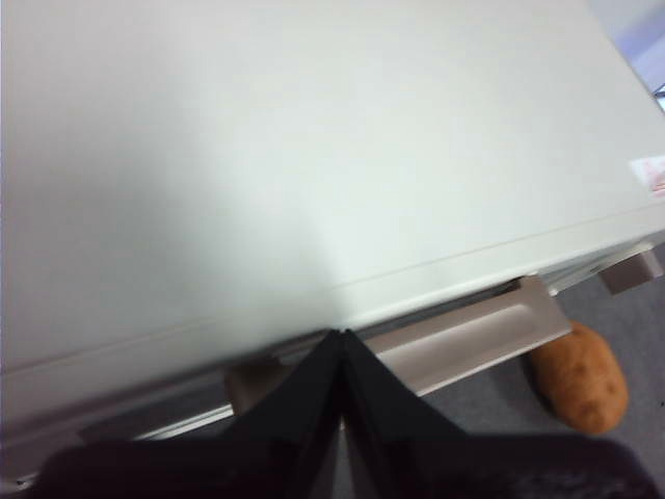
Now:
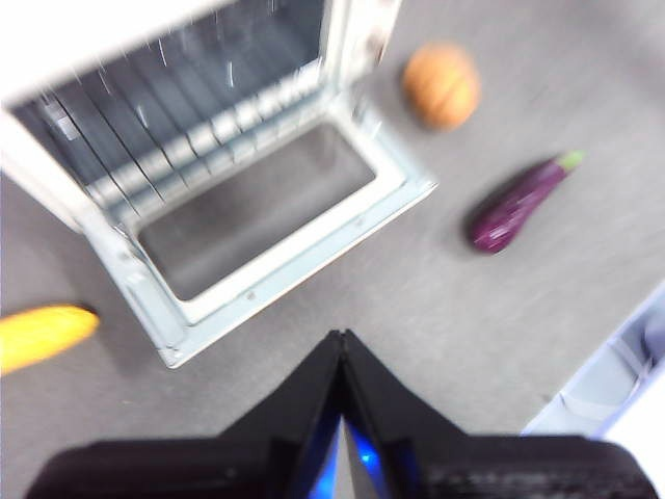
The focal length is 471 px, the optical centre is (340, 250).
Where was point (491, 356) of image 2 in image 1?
out of view
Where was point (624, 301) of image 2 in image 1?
out of view
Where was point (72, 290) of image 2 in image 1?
out of view
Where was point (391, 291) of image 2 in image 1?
out of view
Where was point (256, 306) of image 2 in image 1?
out of view
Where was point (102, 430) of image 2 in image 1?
out of view
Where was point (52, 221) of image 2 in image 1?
out of view
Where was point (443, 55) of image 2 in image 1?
[595, 341]
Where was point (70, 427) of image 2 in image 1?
out of view
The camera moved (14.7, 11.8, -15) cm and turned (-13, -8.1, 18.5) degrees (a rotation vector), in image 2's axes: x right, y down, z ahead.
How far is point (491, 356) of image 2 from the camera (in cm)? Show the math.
Match in image 1: out of view, so can't triangulate
Depth by eye ≈ 46.6 cm
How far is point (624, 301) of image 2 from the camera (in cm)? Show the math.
Match in image 1: out of view, so can't triangulate
Depth by eye ≈ 49.9 cm
